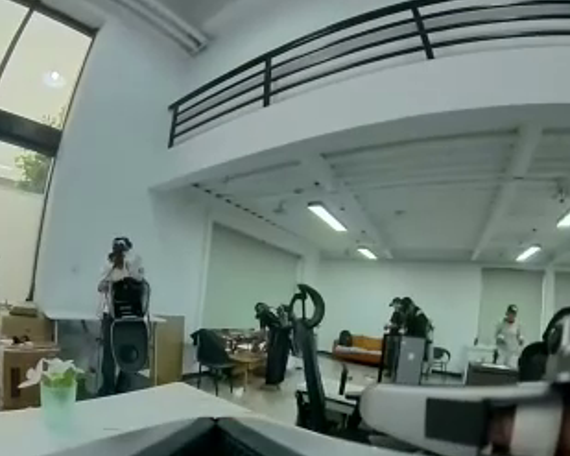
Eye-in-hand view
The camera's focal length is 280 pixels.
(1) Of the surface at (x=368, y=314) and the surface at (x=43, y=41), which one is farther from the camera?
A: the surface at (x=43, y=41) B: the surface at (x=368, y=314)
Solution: B
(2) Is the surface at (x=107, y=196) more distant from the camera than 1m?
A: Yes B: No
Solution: A
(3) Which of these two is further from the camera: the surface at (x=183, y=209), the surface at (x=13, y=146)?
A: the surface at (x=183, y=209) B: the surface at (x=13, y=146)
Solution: A
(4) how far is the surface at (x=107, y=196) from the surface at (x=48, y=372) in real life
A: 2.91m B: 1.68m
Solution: A
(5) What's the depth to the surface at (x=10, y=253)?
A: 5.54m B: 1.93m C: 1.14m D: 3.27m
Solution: B
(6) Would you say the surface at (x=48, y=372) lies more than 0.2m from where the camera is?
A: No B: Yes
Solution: B
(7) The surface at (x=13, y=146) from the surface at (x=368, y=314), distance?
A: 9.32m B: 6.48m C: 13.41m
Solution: B
